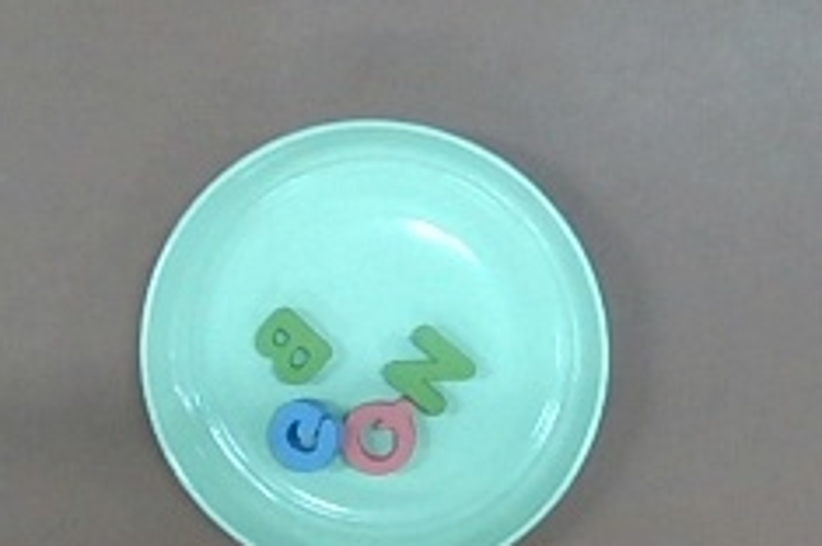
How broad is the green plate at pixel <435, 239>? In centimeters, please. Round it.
Somewhere near 20 centimeters.

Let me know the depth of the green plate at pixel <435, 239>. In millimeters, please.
I'd estimate 582 millimeters.

